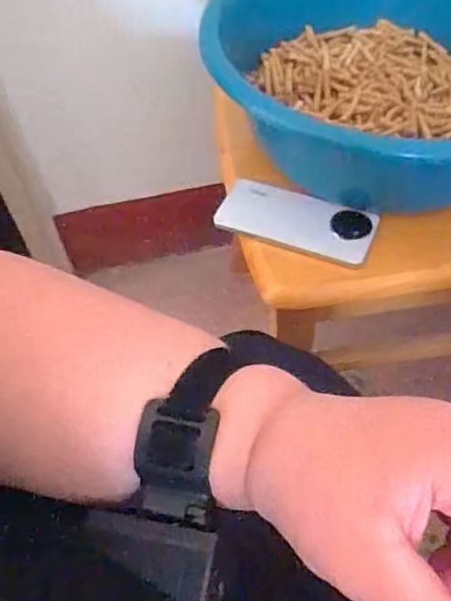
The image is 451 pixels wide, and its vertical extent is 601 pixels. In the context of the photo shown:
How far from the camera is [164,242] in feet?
3.742

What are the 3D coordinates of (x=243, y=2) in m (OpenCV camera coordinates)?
(0.022, -0.348, 0.696)

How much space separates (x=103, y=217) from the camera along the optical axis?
1.067 metres

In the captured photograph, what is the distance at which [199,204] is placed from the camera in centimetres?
109.8

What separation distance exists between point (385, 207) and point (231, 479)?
427 mm

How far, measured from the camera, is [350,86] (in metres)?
0.672

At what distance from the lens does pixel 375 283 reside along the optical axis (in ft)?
1.891

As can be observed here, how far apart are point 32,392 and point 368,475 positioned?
0.541 feet

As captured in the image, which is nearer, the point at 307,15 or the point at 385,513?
the point at 385,513

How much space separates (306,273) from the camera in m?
0.585

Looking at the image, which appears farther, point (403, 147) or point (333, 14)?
point (333, 14)

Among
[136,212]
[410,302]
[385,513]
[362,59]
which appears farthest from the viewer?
[136,212]

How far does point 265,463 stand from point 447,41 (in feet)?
2.230

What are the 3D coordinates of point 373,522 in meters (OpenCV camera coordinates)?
(0.056, 0.083, 0.215)

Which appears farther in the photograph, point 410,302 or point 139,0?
point 139,0

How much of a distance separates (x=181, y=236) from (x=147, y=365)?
85.4cm

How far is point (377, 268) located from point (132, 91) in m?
0.539

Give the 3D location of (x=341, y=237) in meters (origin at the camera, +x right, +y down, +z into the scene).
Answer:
(0.120, -0.064, 0.600)

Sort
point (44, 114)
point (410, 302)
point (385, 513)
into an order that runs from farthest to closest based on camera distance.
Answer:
point (44, 114), point (410, 302), point (385, 513)

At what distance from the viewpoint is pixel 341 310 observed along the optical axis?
1.998 ft

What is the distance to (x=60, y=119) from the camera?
95.8cm

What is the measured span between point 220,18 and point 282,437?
61.5cm

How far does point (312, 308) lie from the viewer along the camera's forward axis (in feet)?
1.930
